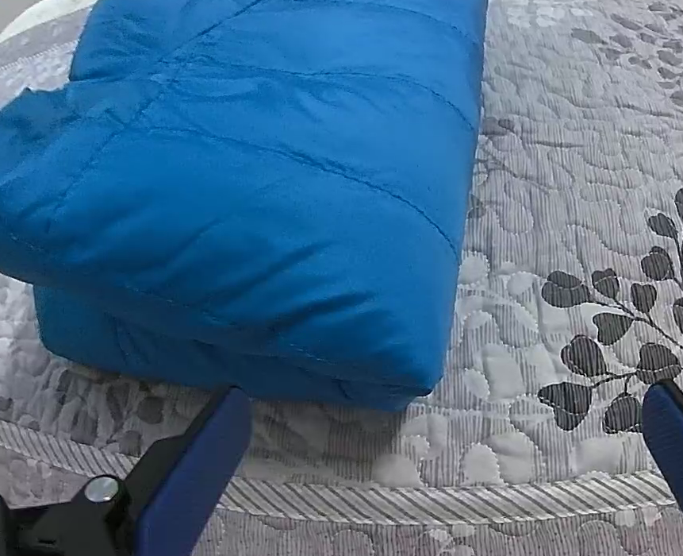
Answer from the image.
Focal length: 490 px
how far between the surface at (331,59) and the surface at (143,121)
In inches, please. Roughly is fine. 3 inches
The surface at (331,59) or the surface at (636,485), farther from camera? The surface at (331,59)
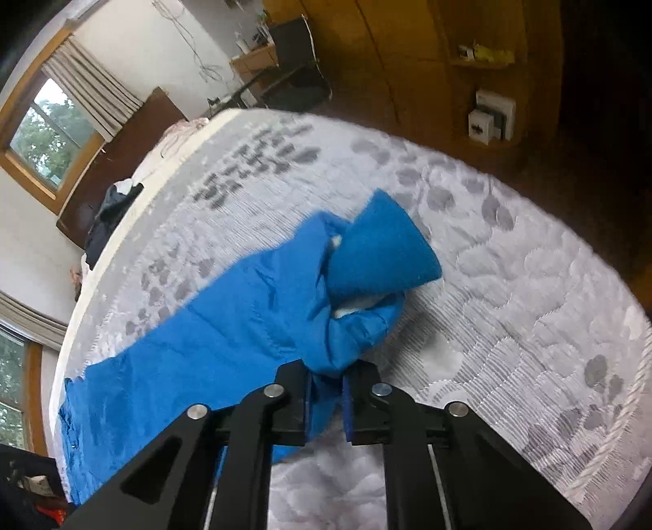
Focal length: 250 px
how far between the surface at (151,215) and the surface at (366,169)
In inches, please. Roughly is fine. 15 inches
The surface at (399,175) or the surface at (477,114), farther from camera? The surface at (477,114)
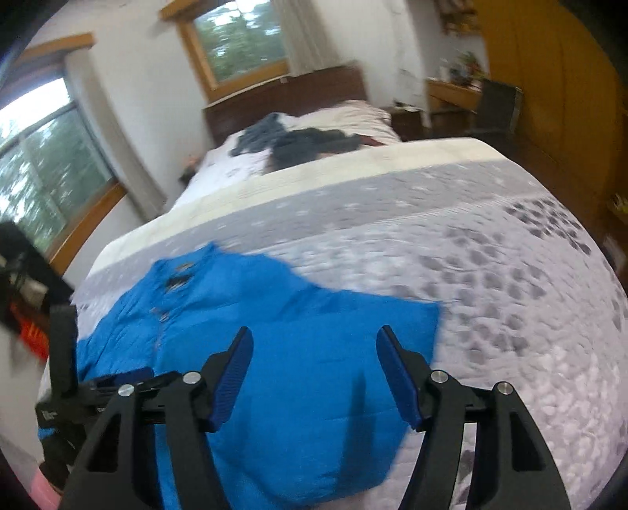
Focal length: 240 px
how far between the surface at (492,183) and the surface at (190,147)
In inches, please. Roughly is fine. 121 inches
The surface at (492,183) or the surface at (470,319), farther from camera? The surface at (492,183)
